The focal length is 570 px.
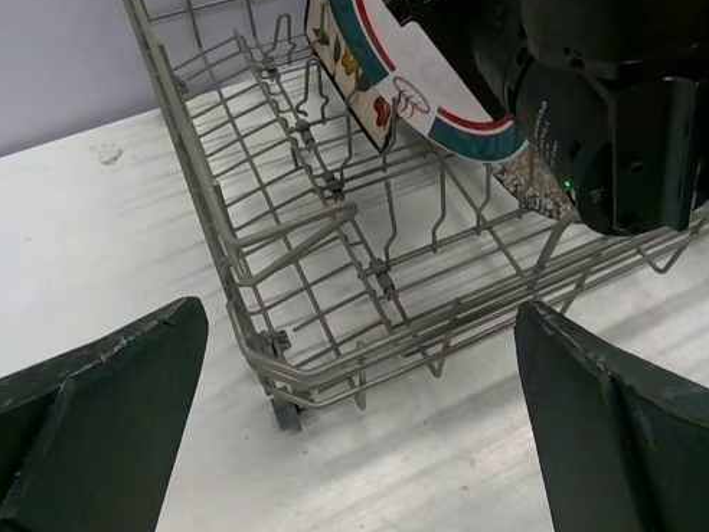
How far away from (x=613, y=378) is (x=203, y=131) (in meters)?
0.59

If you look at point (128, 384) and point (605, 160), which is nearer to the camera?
point (128, 384)

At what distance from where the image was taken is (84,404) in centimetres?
9.4

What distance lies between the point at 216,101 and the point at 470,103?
330 millimetres

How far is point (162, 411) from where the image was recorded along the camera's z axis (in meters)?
0.12

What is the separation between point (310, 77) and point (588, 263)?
1.305 ft

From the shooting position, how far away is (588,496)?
9.6cm

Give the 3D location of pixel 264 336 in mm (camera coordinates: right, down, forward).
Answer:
(-72, 56, 460)

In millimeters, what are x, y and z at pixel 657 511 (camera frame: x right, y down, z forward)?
(39, 32, 72)

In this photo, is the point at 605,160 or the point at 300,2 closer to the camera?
the point at 605,160

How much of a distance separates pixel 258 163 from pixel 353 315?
0.648 feet

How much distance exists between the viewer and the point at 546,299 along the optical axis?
19.84 inches

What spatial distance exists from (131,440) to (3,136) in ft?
2.04

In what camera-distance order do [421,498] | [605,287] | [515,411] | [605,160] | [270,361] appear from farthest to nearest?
[605,287] → [515,411] → [421,498] → [270,361] → [605,160]

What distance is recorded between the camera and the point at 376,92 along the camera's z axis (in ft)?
1.73

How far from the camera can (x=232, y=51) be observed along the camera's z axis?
64.0 cm

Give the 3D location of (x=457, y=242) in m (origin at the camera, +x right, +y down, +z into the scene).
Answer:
(0.096, -0.022, 0.524)

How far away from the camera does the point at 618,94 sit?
0.14 metres

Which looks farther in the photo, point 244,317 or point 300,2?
point 300,2

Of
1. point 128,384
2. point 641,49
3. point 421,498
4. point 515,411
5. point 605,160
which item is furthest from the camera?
point 515,411

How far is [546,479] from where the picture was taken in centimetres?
12.2

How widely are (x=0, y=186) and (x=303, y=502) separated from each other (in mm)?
450

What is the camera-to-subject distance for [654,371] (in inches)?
3.64
